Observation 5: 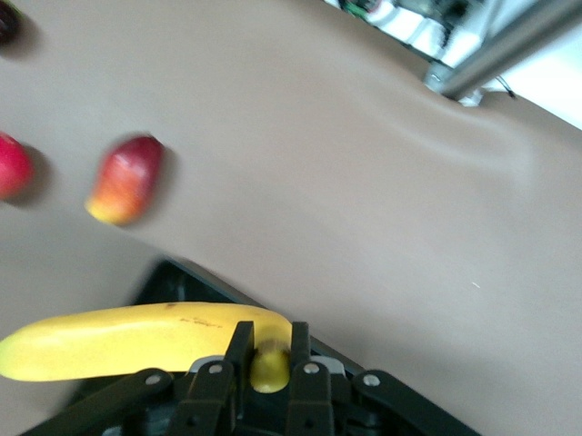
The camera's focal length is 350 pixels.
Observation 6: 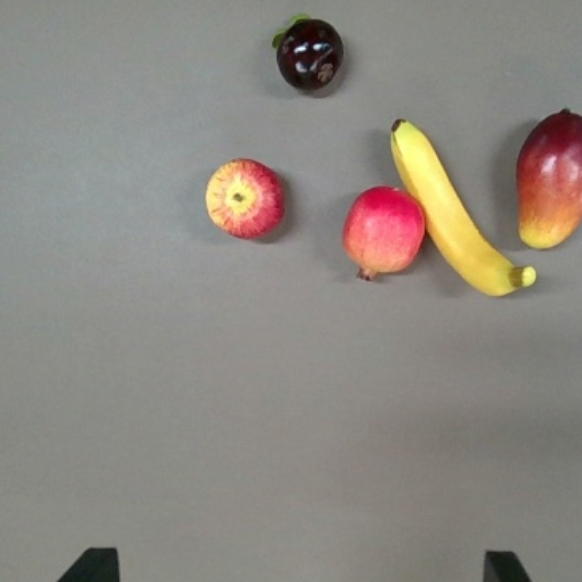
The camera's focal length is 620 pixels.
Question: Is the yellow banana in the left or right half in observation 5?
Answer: left

